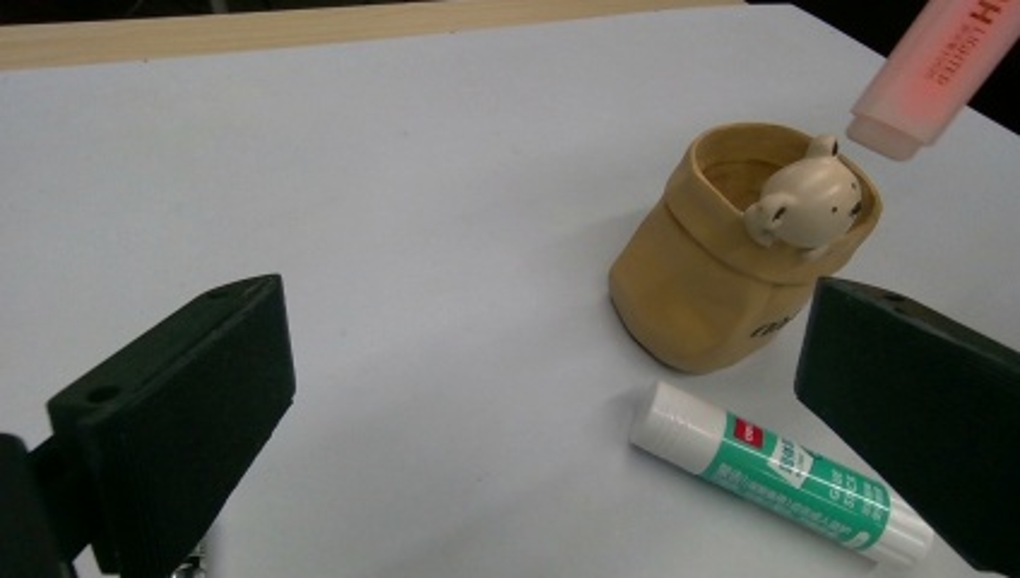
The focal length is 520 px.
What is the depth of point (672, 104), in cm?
36.9
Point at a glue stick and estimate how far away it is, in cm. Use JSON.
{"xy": [732, 451], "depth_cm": 17.7}
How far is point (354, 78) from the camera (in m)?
0.326
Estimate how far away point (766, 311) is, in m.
0.190
